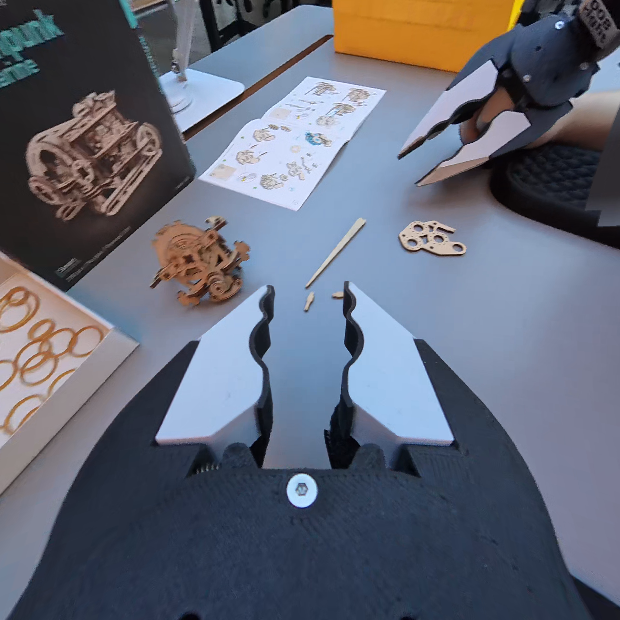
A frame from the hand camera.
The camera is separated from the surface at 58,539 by 4.7 cm.
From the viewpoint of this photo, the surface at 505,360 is 20.3 cm away.
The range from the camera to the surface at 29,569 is 15.1 cm.
